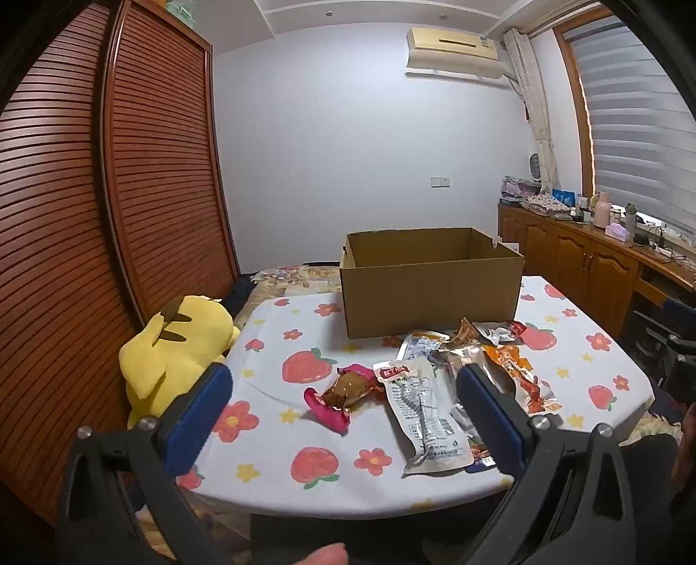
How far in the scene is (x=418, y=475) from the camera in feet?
0.671

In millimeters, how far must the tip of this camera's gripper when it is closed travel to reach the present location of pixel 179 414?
84

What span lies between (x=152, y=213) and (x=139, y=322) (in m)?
0.345

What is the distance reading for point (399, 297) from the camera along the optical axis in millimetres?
402

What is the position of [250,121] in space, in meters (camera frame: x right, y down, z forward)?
(-0.799, -1.400, 1.820)

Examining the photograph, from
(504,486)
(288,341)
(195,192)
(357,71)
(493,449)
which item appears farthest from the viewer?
(357,71)

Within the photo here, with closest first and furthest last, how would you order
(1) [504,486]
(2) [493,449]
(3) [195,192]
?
(2) [493,449]
(1) [504,486]
(3) [195,192]

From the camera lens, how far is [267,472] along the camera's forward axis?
21.9cm

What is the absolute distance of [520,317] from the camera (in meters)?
0.427

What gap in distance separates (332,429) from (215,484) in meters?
0.149

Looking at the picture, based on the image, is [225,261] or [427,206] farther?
[427,206]

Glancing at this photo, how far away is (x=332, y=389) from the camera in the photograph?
0.292m

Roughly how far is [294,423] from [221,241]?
3.645 ft

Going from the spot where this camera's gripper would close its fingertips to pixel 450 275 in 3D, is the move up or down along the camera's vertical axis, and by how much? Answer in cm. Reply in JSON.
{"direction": "up", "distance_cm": 5.5}

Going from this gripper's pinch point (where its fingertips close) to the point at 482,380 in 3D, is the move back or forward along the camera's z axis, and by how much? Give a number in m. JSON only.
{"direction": "back", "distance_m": 0.045}

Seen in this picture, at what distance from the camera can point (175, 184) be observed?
2.600 ft

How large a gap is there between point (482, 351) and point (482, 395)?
281mm

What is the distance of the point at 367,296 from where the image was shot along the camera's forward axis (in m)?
0.403

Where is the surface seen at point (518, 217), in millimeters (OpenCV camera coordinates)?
(1420, -592, 1815)

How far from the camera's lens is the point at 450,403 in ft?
0.935

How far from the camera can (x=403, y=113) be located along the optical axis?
1.817 m

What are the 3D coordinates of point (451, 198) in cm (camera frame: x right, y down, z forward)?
(91.5, -79.0, 211.3)

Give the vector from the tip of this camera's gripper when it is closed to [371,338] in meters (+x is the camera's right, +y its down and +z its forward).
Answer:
(0.041, 0.047, 0.303)

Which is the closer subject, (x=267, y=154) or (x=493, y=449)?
(x=493, y=449)

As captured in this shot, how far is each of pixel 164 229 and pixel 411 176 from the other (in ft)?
6.220

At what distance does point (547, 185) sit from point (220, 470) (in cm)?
246.9

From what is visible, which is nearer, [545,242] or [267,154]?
[545,242]
